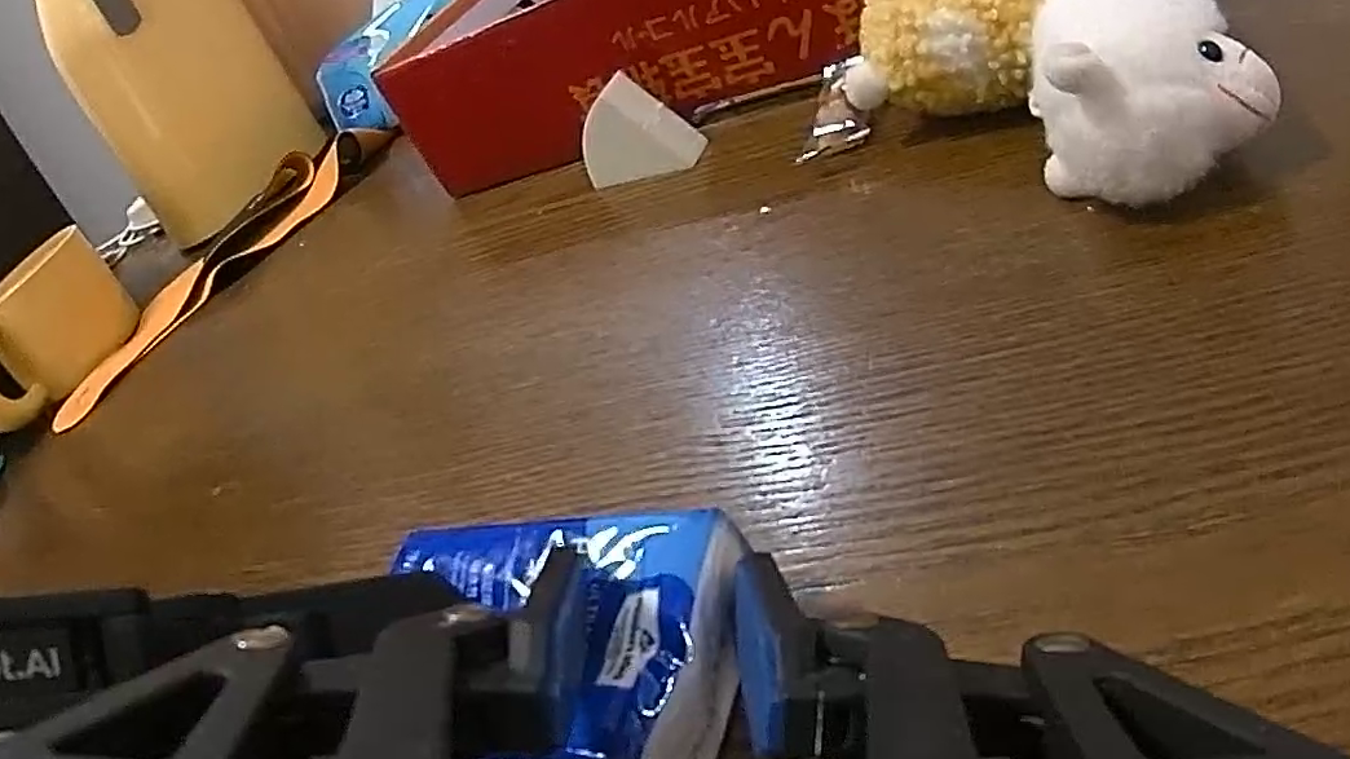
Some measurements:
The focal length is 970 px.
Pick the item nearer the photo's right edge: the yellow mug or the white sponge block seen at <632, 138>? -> the white sponge block
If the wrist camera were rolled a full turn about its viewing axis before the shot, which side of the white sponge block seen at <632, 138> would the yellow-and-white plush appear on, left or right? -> right
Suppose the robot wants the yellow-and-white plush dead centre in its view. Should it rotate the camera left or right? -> right
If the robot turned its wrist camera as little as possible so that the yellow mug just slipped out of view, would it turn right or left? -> right
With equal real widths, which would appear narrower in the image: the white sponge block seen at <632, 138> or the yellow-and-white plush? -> the white sponge block
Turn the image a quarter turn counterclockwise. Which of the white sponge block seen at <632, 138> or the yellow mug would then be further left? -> the white sponge block
